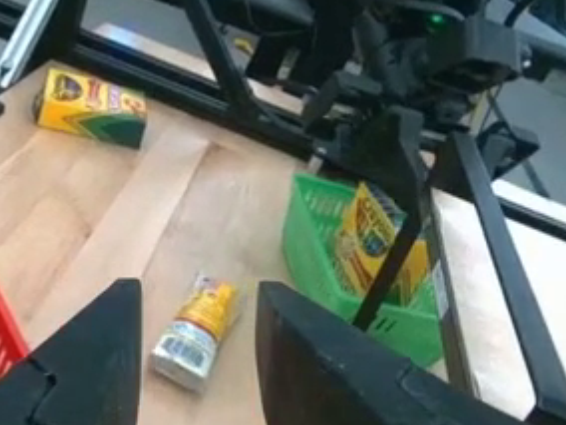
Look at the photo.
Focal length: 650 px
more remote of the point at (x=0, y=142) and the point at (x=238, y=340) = point at (x=0, y=142)
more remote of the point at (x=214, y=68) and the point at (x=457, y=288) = point at (x=214, y=68)
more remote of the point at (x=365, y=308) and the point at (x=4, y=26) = point at (x=4, y=26)
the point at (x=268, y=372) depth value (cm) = 9.8
